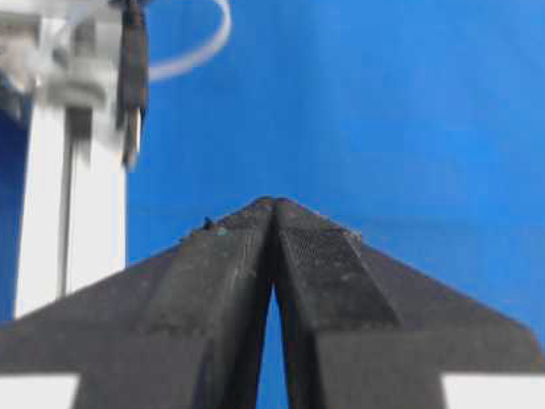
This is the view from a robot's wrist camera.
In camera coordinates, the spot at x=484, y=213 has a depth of 32 cm.
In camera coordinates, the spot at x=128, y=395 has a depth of 7 cm.
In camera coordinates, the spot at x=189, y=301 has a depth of 9 cm.
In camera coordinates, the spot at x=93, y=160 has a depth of 26 cm.
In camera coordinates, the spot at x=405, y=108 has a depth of 35 cm.
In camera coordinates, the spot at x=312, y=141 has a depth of 32 cm.
